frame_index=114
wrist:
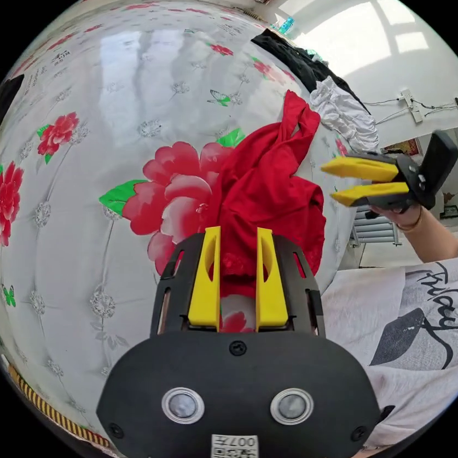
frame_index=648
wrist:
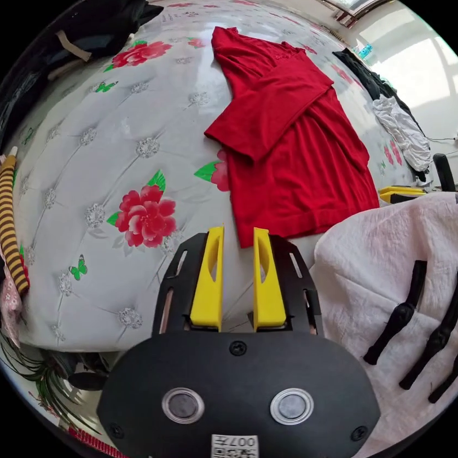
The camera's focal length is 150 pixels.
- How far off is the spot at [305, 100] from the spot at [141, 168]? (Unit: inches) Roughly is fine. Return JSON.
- {"estimate_in": 16}
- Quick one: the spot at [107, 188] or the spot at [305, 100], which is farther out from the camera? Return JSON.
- {"estimate": "spot at [305, 100]"}
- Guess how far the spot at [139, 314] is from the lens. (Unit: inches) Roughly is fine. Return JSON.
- {"estimate_in": 8}
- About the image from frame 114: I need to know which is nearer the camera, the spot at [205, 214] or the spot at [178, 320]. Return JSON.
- {"estimate": "spot at [178, 320]"}
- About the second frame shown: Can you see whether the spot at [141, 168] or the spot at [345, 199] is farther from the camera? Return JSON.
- {"estimate": "spot at [345, 199]"}
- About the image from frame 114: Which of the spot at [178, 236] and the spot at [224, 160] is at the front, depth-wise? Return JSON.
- {"estimate": "spot at [178, 236]"}
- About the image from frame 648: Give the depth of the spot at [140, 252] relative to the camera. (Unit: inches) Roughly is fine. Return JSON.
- {"estimate_in": 9}
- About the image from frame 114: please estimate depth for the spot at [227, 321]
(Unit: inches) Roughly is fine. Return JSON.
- {"estimate_in": 10}
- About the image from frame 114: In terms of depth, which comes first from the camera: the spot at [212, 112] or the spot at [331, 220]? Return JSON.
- {"estimate": "spot at [212, 112]"}
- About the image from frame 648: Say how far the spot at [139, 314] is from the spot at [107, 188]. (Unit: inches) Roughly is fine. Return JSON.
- {"estimate_in": 8}
